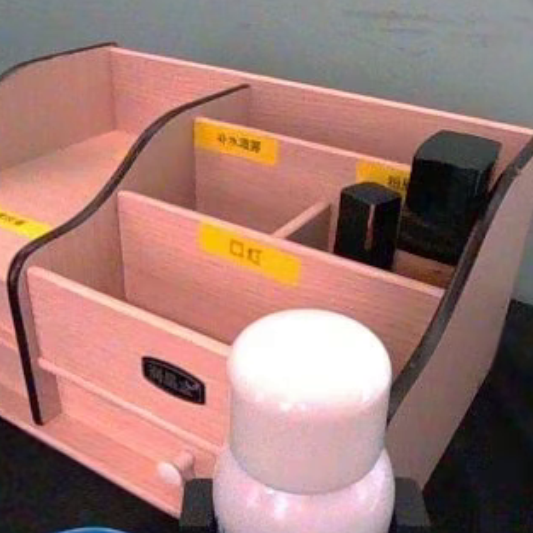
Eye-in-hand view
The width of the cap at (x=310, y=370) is 3.0 centimetres.
